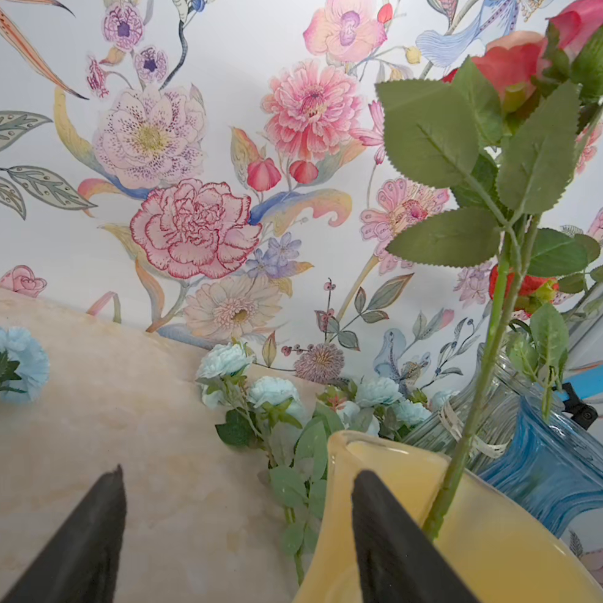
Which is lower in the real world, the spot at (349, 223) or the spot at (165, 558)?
The spot at (165, 558).
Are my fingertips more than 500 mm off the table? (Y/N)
N.
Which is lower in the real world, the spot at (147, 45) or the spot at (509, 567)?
The spot at (509, 567).
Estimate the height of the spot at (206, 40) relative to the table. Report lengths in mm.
327 mm.
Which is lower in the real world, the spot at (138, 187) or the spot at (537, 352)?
The spot at (138, 187).
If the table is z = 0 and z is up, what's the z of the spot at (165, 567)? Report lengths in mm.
0 mm.
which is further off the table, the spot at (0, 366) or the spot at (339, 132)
The spot at (339, 132).
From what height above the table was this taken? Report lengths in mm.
308 mm.
